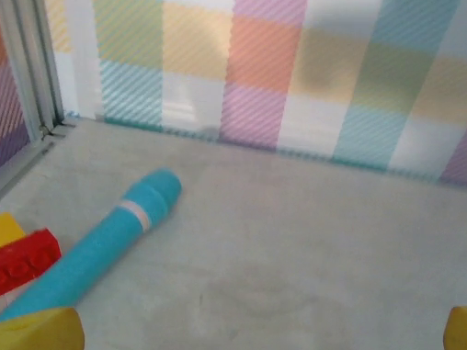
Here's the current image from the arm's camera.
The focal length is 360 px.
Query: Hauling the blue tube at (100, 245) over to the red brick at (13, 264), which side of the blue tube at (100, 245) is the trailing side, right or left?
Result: right
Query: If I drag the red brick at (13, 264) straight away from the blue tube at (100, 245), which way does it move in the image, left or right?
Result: left
